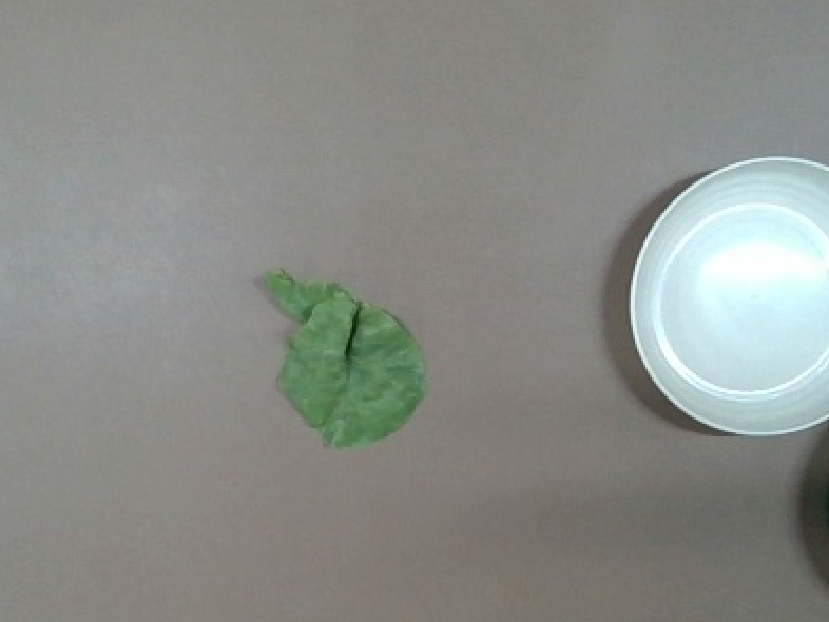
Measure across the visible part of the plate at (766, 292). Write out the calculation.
Physical size ≈ 19.7 cm
Opposite edges: (768, 159), (768, 433)
Size in pixels = 433 - 159 = 274 px
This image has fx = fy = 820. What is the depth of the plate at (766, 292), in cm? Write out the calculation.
Depth = focal length × physical size / size in pixels = 820 × 19.7 / 274 = 59.0 cm
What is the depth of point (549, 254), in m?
0.604
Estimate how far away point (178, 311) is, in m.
0.611
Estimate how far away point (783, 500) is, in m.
0.624
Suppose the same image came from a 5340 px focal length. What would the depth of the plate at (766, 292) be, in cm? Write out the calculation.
Depth = focal length × physical size / size in pixels = 5340 × 19.7 / 274 = 383.9 cm
